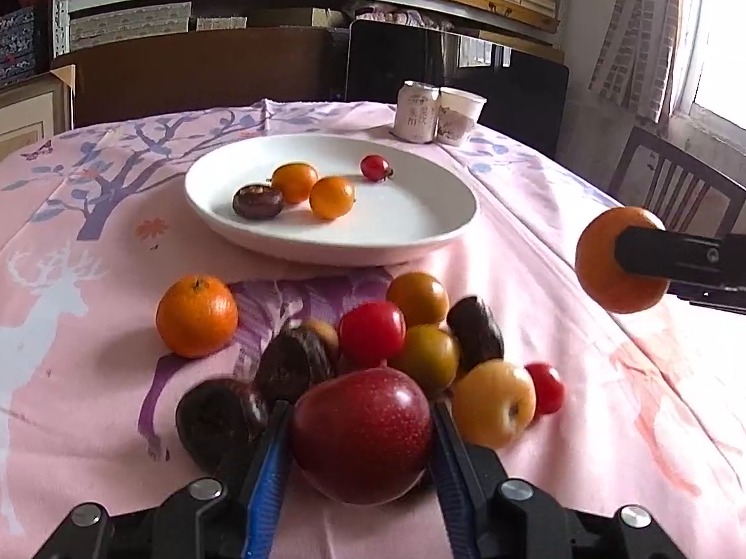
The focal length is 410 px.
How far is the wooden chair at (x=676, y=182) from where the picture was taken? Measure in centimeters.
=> Maybe 74 cm.
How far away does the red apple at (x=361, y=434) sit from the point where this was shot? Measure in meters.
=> Roughly 0.10 m.
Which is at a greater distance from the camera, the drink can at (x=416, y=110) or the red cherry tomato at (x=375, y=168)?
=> My answer is the drink can.
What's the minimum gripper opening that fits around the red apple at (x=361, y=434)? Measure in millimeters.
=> Something like 39 mm.
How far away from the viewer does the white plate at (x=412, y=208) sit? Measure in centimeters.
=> Close to 38 cm.
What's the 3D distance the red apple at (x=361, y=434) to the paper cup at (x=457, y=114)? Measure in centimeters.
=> They're about 58 cm apart.
